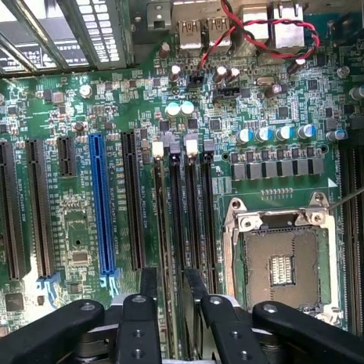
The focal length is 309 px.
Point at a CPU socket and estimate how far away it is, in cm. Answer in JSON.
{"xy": [280, 261], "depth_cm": 20.8}
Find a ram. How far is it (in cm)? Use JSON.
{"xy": [163, 228], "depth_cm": 20.7}
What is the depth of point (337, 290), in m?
0.211
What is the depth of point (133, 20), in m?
0.181
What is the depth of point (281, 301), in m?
0.210
